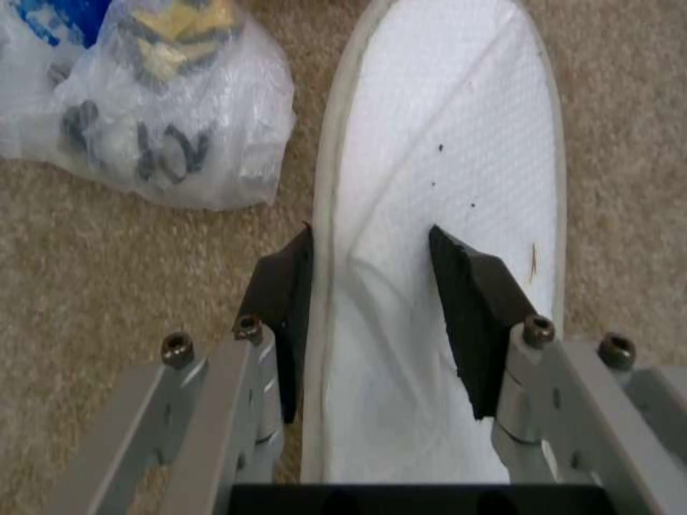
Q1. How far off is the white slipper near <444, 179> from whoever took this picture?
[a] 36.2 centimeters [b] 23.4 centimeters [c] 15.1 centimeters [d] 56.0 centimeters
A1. [c]

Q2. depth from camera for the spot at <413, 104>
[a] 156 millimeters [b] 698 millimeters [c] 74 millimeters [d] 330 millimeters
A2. [a]

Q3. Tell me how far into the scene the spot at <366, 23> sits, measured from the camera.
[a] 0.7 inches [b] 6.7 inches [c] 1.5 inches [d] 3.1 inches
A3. [b]

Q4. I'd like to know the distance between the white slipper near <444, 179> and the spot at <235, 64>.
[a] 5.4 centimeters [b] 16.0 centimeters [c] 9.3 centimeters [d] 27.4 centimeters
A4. [c]

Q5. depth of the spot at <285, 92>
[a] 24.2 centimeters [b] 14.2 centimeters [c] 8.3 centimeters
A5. [b]

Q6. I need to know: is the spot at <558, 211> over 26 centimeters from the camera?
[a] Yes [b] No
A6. [b]

